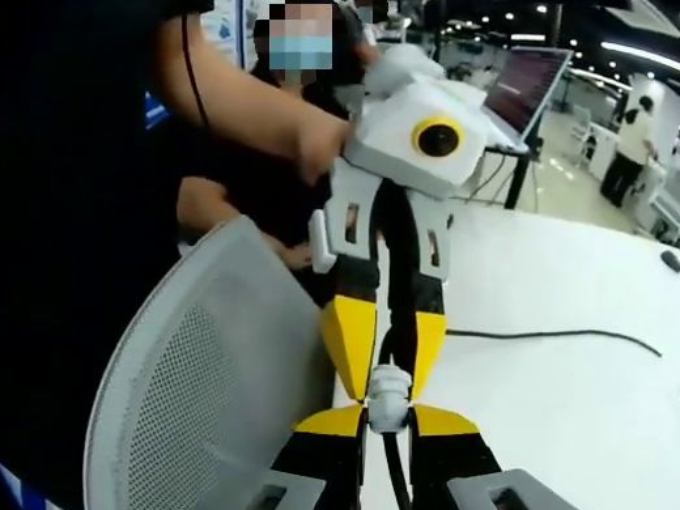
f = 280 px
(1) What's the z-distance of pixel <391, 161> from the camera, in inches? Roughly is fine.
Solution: About 6 inches.
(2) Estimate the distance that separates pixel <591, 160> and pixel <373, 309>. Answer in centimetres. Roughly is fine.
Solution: About 429 centimetres.
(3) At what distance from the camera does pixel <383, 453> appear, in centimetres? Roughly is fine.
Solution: About 21 centimetres.
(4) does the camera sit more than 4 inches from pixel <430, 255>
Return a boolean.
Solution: True
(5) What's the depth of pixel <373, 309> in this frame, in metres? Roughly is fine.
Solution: About 0.13 metres.
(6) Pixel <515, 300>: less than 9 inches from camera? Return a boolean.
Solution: False
